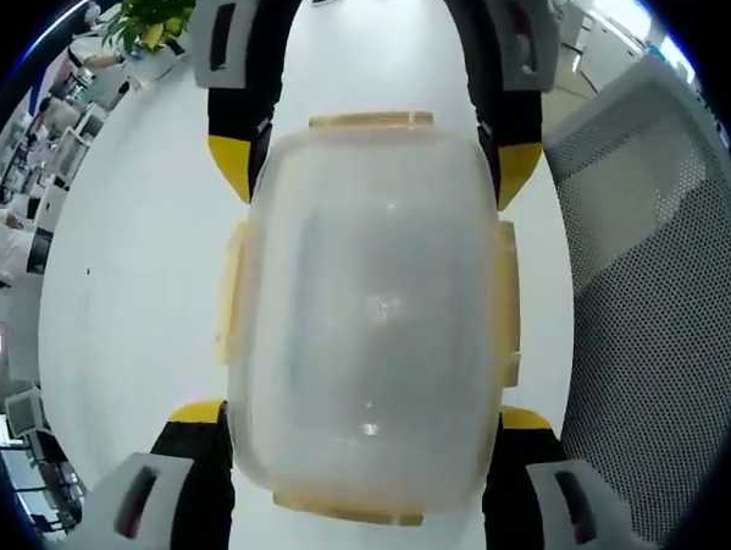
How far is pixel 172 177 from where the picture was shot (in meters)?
0.23

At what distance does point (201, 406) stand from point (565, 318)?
0.22m

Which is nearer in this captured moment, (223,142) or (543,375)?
(223,142)

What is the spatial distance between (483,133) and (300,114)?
7.92 inches

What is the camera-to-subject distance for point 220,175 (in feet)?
0.69

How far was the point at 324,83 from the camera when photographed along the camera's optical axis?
226mm

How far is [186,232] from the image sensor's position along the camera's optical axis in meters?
0.20

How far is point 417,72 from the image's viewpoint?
0.21 metres

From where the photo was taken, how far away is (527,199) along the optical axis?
0.17 m

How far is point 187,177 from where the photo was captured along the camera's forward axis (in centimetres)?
22.1

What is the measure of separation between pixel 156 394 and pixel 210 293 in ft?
0.41

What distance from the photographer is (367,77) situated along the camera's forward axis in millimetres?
220

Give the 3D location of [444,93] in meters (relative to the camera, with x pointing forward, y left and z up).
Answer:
(0.202, -0.078, 0.181)

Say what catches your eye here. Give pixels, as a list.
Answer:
- white table (136, 278)
- grey mesh chair (660, 290)
- potted plant (154, 11)
- clear plastic container (367, 314)

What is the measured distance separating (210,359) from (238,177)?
0.476 feet

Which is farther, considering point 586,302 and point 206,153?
point 206,153

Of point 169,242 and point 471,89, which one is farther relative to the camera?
point 169,242

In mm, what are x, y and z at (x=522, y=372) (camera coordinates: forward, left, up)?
(139, -104, -63)
